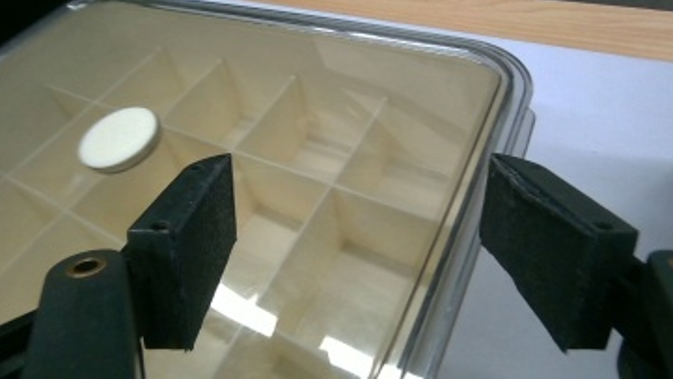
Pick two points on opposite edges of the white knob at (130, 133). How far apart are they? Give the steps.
True span ≈ 3.4 cm
Opposite edges: (83, 162), (156, 118)
Span in the image = √((156 − 83)² + (162 − 118)²) = 85 px
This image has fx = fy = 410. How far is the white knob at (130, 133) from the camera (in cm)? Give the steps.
Depth = focal length × true span / span in the image = 410 × 3.4 / 85 = 16.4 cm
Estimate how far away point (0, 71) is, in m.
0.251
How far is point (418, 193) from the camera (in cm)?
21.7
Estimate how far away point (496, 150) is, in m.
0.137
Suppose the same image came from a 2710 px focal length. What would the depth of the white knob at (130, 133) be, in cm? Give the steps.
Depth = focal length × true span / span in the image = 2710 × 3.4 / 85 = 108.4 cm
